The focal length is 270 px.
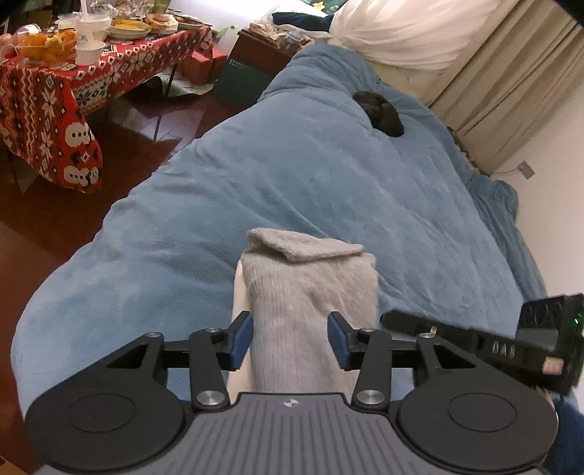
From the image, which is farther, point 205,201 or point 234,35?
point 234,35

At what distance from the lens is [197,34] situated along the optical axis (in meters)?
0.876

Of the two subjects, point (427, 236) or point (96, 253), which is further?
point (427, 236)

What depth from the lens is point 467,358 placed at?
0.242 ft

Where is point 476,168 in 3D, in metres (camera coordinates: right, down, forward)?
(1.341, -0.631, 1.577)

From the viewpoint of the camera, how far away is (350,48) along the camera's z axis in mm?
1235

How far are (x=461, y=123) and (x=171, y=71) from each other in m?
1.856

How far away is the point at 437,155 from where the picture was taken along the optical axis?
1.009 m

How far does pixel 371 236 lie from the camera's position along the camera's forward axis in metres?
0.430

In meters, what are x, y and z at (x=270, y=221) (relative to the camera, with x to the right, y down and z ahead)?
(-0.027, -0.042, 0.340)

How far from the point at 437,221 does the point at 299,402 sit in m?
0.718

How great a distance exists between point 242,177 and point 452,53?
1700mm

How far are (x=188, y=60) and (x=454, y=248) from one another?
167.4 centimetres

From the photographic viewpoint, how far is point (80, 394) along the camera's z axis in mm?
50

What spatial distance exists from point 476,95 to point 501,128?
1.056 feet

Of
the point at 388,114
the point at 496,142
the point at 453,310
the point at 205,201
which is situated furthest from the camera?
the point at 496,142

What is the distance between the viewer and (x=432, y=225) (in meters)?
0.620

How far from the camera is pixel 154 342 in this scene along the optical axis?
0.085 m

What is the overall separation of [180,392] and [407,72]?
1850 mm

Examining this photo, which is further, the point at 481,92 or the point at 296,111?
the point at 481,92

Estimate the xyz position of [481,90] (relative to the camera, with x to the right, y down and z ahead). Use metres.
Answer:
(1.233, -1.071, 1.198)

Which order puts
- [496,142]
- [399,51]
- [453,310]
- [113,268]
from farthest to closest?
1. [496,142]
2. [399,51]
3. [453,310]
4. [113,268]

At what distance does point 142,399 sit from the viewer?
5.5cm
